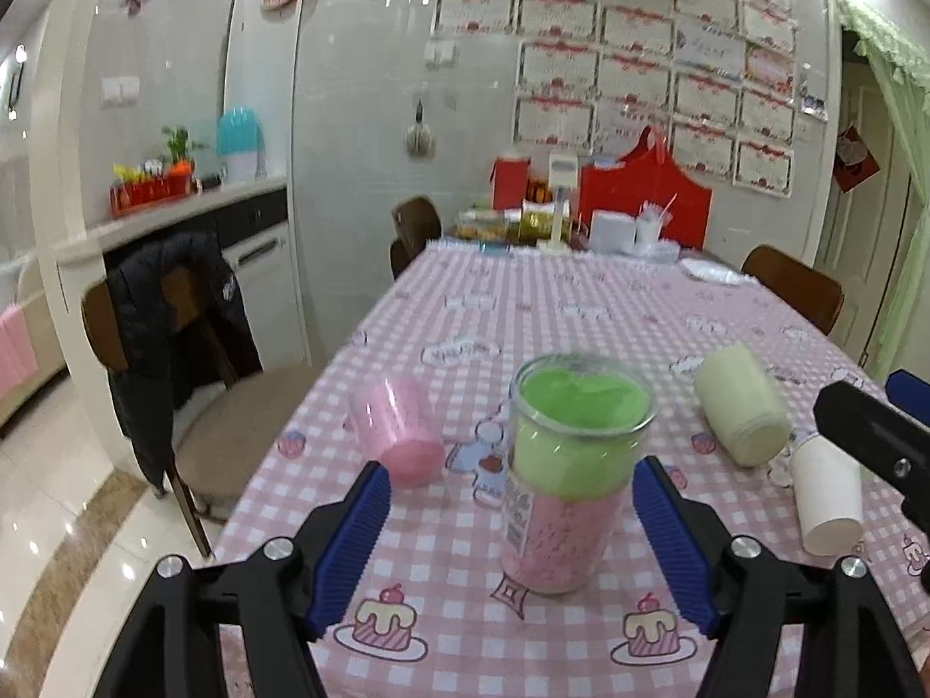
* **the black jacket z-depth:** 65 cm
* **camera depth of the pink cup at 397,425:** 28 cm
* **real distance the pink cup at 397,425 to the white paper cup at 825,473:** 33 cm
